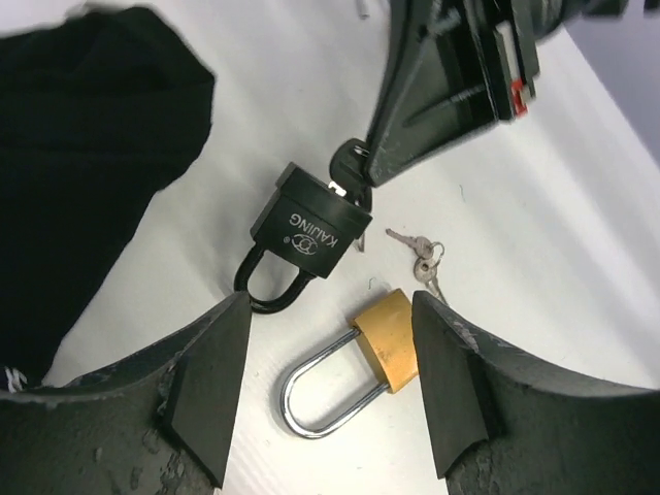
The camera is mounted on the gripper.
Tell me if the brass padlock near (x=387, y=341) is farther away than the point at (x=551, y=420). Yes
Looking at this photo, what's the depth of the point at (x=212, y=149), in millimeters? About 262 mm
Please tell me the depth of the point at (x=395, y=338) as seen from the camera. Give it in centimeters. About 26.7 cm
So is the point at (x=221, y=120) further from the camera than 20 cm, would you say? Yes
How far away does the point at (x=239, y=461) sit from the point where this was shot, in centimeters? About 21.9 cm
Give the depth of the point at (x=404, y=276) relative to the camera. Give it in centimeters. About 30.5 cm
